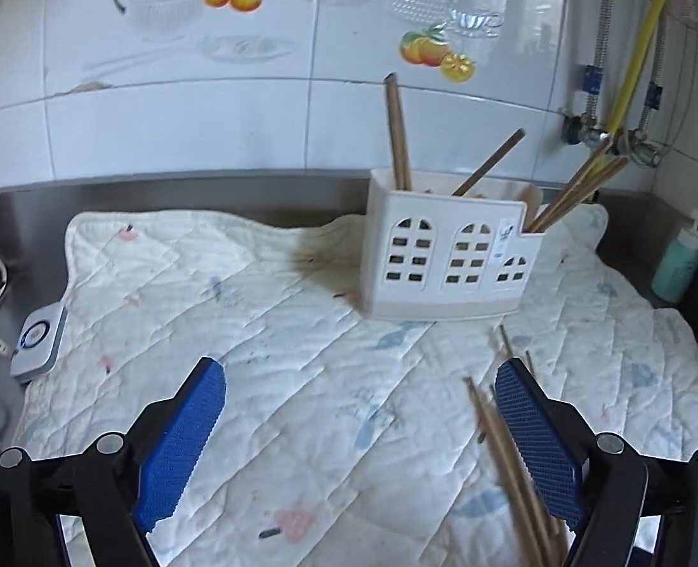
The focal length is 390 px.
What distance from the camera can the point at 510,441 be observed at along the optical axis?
285 millimetres

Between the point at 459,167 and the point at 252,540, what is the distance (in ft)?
1.57

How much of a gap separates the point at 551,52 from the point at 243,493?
0.60m

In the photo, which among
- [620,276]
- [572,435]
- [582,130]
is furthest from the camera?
[620,276]

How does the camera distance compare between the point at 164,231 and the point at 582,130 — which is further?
the point at 582,130

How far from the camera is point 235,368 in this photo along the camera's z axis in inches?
13.07

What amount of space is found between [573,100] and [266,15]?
0.44 m

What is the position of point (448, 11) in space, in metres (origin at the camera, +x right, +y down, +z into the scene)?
(0.116, -0.318, 0.368)

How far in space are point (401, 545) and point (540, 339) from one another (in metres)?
0.28

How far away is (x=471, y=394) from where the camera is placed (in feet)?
1.08

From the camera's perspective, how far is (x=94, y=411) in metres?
0.27

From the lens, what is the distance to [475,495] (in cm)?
24.6

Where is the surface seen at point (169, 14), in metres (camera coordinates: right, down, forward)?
(-0.197, -0.284, 0.313)

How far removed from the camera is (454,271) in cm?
38.5

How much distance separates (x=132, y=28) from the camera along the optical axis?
0.31m

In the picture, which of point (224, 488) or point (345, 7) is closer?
point (224, 488)

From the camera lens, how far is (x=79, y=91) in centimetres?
33.3

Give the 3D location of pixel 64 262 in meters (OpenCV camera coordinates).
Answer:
(-0.380, -0.020, 0.421)

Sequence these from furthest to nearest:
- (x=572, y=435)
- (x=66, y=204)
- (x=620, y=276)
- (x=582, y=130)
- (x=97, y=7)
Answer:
(x=620, y=276) > (x=582, y=130) > (x=66, y=204) > (x=97, y=7) > (x=572, y=435)

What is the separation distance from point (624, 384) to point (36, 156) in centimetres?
74.2

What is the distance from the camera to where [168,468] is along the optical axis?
7.5 cm

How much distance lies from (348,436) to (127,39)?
1.491 ft

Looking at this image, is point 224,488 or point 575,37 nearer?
point 224,488
